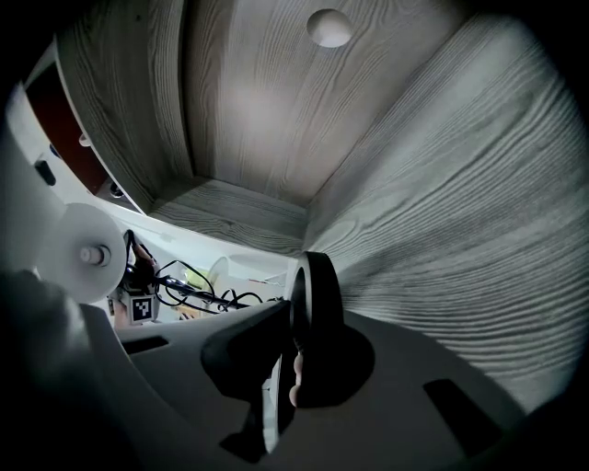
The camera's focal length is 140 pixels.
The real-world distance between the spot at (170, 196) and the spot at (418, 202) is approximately 387 millimeters.
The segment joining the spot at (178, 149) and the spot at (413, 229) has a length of 365 millimeters.
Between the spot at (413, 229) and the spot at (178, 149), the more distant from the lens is the spot at (178, 149).
